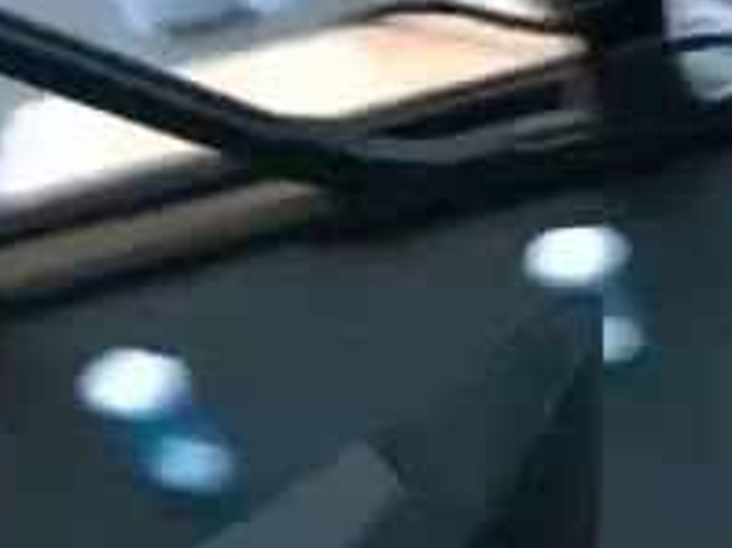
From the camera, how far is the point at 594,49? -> approximately 21.8 in
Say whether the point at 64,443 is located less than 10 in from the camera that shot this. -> no
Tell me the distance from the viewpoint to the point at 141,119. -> approximately 22.1 in
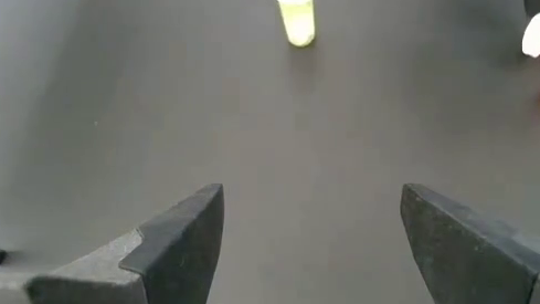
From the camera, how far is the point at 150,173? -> approximately 10.8 in
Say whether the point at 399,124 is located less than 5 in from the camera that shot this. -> no
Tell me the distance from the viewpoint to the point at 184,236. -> approximately 2.9 in
